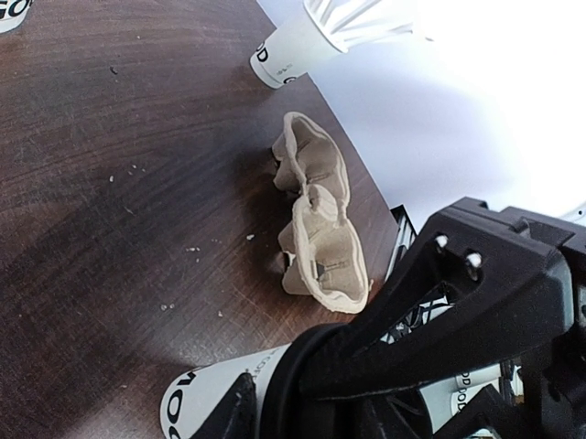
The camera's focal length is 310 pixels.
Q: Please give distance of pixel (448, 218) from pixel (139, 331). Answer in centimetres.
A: 16.9 cm.
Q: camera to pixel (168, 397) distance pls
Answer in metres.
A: 0.147 m.
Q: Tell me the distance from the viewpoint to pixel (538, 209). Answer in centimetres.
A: 53.4 cm.
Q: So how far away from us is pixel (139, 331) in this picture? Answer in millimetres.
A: 157 mm.
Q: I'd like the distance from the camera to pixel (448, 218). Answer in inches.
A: 3.8 in.
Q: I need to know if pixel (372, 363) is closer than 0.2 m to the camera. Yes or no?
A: Yes.
